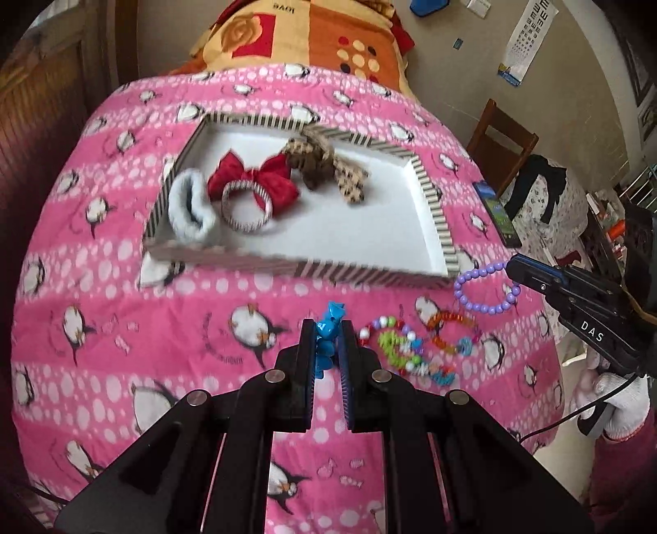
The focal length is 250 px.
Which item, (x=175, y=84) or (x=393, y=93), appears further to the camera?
(x=393, y=93)

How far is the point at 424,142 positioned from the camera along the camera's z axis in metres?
0.437

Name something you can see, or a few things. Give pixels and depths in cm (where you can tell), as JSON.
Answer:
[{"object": "white scrunchie", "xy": [186, 205], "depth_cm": 19.9}, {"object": "leopard-print bow", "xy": [324, 164], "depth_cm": 30.5}, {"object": "blue bead bracelet", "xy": [328, 324]}, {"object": "wooden chair", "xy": [501, 144], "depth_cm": 84.0}, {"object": "striped-rim white tray", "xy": [435, 205], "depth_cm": 31.6}, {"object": "striped band", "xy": [255, 189]}]

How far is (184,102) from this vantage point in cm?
31.4

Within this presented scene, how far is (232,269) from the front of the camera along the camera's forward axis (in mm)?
228

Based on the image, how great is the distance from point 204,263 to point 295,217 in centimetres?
11.3

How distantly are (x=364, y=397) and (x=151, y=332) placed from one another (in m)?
0.198

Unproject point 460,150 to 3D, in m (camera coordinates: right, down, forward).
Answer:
(0.314, -0.274, 0.480)

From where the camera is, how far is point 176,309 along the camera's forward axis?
195 mm

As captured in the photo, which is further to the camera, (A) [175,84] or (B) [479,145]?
(B) [479,145]

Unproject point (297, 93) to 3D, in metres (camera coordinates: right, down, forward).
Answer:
(-0.051, -0.323, 0.382)

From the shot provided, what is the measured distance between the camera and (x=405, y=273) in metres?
0.241

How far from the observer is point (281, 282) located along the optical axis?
238 millimetres

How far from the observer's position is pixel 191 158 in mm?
263

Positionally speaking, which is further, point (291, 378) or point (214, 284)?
point (214, 284)

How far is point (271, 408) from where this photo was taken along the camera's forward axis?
0.213ft

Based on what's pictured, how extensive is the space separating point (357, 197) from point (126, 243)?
0.271 metres

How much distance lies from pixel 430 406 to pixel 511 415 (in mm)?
323
